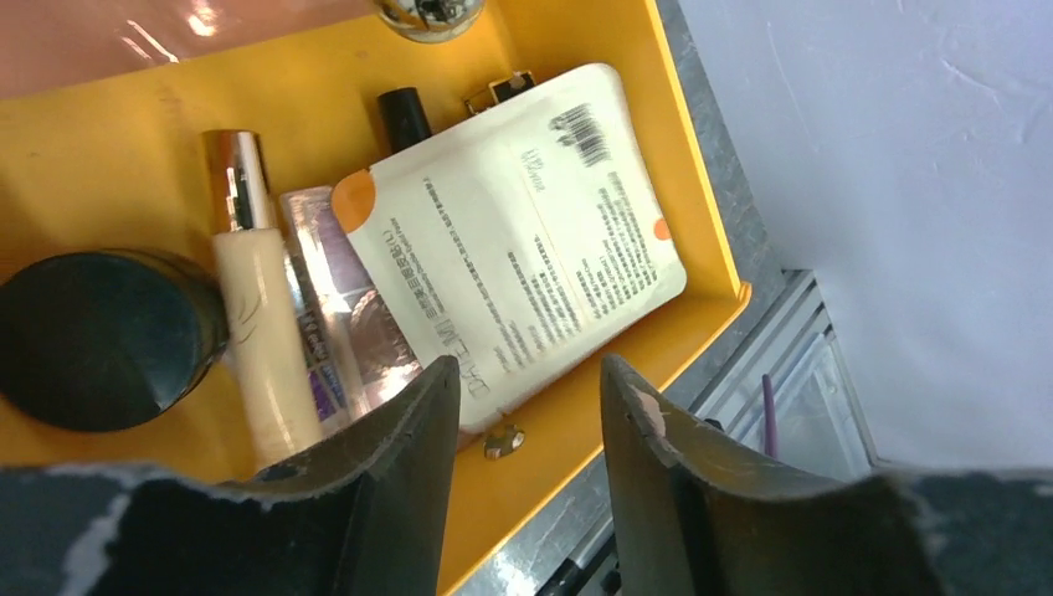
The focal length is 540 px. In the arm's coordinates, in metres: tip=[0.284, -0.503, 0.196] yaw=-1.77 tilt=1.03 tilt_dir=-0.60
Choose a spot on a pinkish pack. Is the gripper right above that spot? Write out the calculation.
Pinkish pack: pixel (355, 312)
Spot straight below the gripper: (423, 352)
Gap right in the picture ≈ -0.032 m
Gap up in the picture ≈ 0.016 m
Picture right, in the arm's axes = (cos(yaw), sin(yaw)) = (cos(-1.77), sin(-1.77)) = (-0.198, -0.980)
Picture up, in the arm's axes = (-sin(yaw), cos(yaw)) = (0.980, -0.198)
Move = gap right · picture right + gap up · picture up = -0.032 · (-0.198, -0.980) + 0.016 · (0.980, -0.198) = (0.022, 0.028) m
New position = tip + move = (0.284, -0.503) + (0.022, 0.028) = (0.306, -0.475) m
Distance to move = √(0.022² + 0.028²) = 0.036 m
Lined up (within 0.02 m)? 0.036 ≥ 0.02, so no
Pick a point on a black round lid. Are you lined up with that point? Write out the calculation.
Black round lid: pixel (99, 339)
Spot straight below the gripper: (423, 352)
Gap right in the picture ≈ -0.097 m
Gap up in the picture ≈ 0.010 m
Picture right, in the arm's axes = (cos(yaw), sin(yaw)) = (cos(-1.77), sin(-1.77)) = (-0.198, -0.980)
Picture up, in the arm's axes = (-sin(yaw), cos(yaw)) = (0.980, -0.198)
Move = gap right · picture right + gap up · picture up = -0.097 · (-0.198, -0.980) + 0.010 · (0.980, -0.198) = (0.029, 0.093) m
New position = tip + move = (0.284, -0.503) + (0.029, 0.093) = (0.313, -0.410) m
Distance to move = √(0.029² + 0.093²) = 0.097 m
Lined up (within 0.02 m)? 0.097 ≥ 0.02, so no
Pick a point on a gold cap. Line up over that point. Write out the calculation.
Gold cap: pixel (237, 183)
Spot straight below the gripper: (423, 352)
Gap right in the picture ≈ -0.068 m
Gap up in the picture ≈ 0.053 m
Picture right, in the arm's axes = (cos(yaw), sin(yaw)) = (cos(-1.77), sin(-1.77)) = (-0.198, -0.980)
Picture up, in the arm's axes = (-sin(yaw), cos(yaw)) = (0.980, -0.198)
Move = gap right · picture right + gap up · picture up = -0.068 · (-0.198, -0.980) + 0.053 · (0.980, -0.198) = (0.065, 0.056) m
New position = tip + move = (0.284, -0.503) + (0.065, 0.056) = (0.349, -0.447) m
Distance to move = √(0.065² + 0.056²) = 0.086 m
Lined up before the move (within 0.02 m)? 0.086 ≥ 0.02, so no
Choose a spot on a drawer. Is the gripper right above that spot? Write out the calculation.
Drawer: pixel (582, 430)
Spot straight below the gripper: (423, 352)
Gap right in the picture ≈ 0.036 m
Gap up in the picture ≈ -0.025 m
Picture right, in the arm's axes = (cos(yaw), sin(yaw)) = (cos(-1.77), sin(-1.77)) = (-0.198, -0.980)
Picture up, in the arm's axes = (-sin(yaw), cos(yaw)) = (0.980, -0.198)
Move = gap right · picture right + gap up · picture up = 0.036 · (-0.198, -0.980) + (-0.025) · (0.980, -0.198) = (-0.032, -0.030) m
New position = tip + move = (0.284, -0.503) + (-0.032, -0.030) = (0.252, -0.533) m
Distance to move = √((-0.032)² + (-0.030)²) = 0.044 m
Lined up (within 0.02 m)? 0.044 ≥ 0.02, so no
